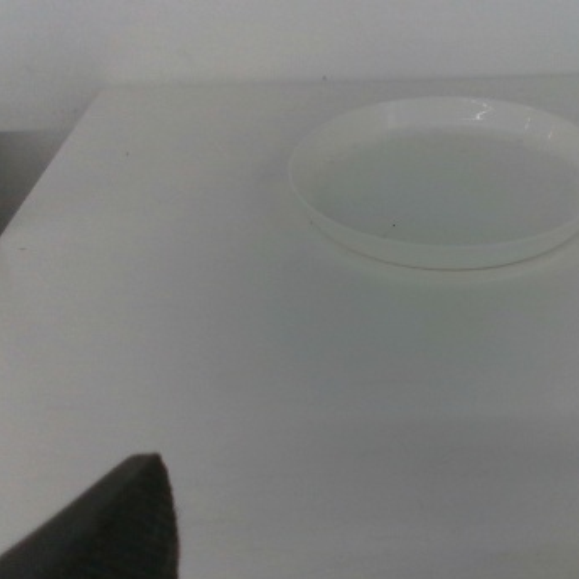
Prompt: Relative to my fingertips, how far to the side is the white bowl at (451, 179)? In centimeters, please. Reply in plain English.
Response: That's 3.5 centimetres right.

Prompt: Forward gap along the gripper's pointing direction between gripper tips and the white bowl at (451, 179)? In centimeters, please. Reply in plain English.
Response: Roughly 35.9 centimetres ahead of the tips.

